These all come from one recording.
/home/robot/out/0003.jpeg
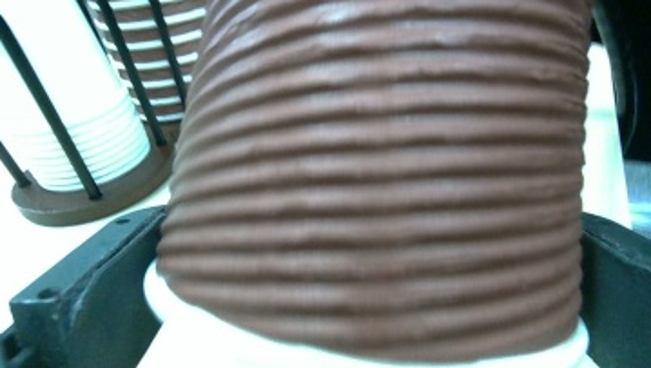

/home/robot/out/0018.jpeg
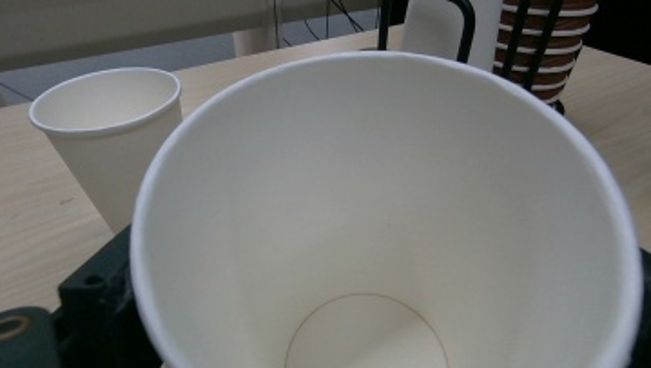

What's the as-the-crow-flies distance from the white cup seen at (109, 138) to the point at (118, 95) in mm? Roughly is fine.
69 mm

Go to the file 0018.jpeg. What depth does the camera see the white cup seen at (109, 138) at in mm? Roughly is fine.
184 mm

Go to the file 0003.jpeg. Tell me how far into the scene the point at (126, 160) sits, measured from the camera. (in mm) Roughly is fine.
250 mm

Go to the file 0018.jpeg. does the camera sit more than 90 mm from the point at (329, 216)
yes

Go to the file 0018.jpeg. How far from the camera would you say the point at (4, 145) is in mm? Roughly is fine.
336 mm

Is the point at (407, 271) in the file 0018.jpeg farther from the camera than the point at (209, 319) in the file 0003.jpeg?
yes

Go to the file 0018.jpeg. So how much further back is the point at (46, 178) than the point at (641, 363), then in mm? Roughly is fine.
232 mm

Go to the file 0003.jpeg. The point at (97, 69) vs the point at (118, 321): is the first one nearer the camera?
no

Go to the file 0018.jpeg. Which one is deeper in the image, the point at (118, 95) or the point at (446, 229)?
the point at (118, 95)

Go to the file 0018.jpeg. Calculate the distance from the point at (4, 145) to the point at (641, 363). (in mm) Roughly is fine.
433 mm

